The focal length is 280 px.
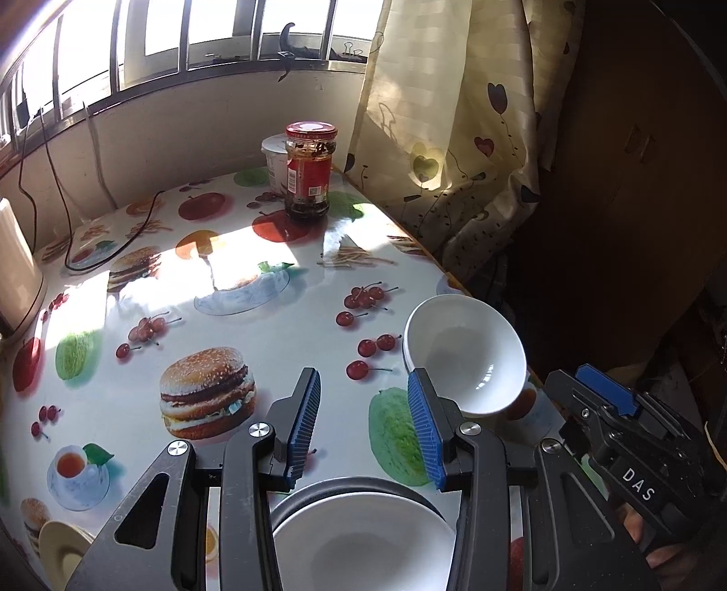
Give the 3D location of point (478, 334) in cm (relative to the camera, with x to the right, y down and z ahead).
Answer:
(10.8, 2.7, 24.1)

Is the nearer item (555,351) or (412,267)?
(412,267)

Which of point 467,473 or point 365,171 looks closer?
point 467,473

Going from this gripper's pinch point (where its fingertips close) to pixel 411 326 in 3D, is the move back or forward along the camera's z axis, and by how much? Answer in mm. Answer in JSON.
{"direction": "forward", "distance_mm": 85}

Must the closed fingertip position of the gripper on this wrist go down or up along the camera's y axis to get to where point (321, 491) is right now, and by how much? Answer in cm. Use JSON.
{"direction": "down", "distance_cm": 8.0}

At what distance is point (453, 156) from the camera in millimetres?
472

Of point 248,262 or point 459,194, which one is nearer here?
point 248,262

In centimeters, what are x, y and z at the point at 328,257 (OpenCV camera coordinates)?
(-4.1, -5.8, 33.6)

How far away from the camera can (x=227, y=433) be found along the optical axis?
0.189 meters

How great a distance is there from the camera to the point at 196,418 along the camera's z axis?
190mm

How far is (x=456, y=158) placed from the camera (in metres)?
0.474

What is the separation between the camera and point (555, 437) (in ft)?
0.720

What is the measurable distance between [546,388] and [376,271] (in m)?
0.231

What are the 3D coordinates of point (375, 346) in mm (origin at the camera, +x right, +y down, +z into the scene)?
(13, 39, 266)

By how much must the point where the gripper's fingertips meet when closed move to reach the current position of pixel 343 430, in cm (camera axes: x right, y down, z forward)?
(-1.4, 6.6, 7.9)

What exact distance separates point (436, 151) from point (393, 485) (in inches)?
18.95

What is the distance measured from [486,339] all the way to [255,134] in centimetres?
53.5

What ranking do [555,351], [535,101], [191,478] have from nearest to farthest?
[191,478]
[535,101]
[555,351]

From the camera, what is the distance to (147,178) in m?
0.383

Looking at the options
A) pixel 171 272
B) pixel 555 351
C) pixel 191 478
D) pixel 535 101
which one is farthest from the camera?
pixel 555 351

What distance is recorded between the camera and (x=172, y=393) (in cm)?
19.8

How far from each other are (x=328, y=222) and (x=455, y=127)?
341 millimetres

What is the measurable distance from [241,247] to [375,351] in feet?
0.696

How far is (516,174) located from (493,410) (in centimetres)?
48.0

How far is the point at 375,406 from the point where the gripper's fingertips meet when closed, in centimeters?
11.0

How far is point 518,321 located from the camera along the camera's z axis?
2.892 feet

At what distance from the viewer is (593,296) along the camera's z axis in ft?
2.133
